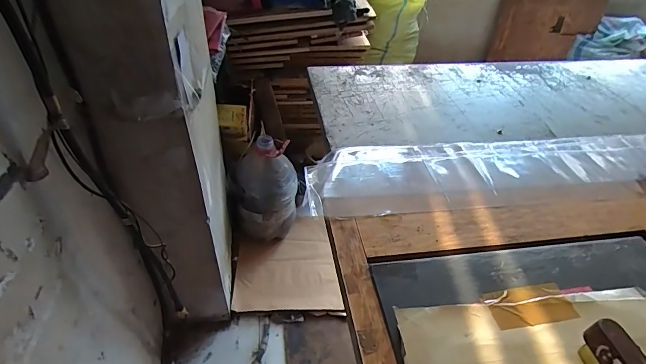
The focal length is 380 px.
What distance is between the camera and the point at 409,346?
38.6 centimetres

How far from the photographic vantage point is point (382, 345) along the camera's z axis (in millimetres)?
397

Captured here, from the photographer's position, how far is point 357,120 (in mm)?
735

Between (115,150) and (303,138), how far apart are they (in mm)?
1113

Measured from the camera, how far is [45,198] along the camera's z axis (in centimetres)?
60.9

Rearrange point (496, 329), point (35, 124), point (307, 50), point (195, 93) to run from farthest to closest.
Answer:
1. point (307, 50)
2. point (195, 93)
3. point (35, 124)
4. point (496, 329)

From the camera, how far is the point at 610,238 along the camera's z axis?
52.7 centimetres

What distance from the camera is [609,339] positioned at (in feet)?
1.17

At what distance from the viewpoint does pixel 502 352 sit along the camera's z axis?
39.3 cm

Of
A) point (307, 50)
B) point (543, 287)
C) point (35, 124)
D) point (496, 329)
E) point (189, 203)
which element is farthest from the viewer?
point (307, 50)

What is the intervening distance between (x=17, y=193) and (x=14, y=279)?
12.2 centimetres

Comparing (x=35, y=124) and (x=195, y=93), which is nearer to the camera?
(x=35, y=124)

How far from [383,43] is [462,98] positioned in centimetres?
141.8

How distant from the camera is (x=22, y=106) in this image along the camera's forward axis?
54.5 cm

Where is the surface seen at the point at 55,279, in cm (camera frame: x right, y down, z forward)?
(-44.5, 16.2, 62.9)

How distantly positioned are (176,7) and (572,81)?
3.013 feet

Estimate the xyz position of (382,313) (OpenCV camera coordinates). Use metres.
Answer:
(0.067, 0.148, 0.427)

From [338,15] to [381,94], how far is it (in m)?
0.77

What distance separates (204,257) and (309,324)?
0.46m

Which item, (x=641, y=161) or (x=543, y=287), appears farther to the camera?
(x=641, y=161)

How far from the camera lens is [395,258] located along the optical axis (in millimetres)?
482

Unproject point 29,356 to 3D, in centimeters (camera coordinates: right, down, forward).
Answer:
(-44.0, 26.1, 56.7)

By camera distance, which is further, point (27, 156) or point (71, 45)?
point (71, 45)
